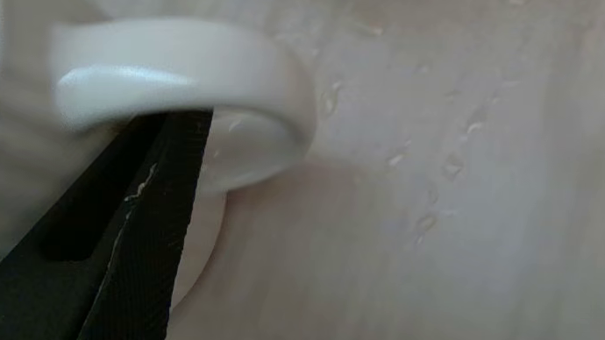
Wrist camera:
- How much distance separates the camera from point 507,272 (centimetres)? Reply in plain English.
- 14.8 centimetres, roughly.
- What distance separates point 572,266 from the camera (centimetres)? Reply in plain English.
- Roughly 14.3 centimetres.
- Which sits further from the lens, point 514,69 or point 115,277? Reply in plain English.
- It's point 514,69.
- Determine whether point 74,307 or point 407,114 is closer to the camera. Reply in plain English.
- It's point 74,307.
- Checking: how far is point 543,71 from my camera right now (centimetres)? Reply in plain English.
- Around 15.5 centimetres.
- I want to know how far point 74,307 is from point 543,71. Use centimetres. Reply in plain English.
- I'd say 13.4 centimetres.
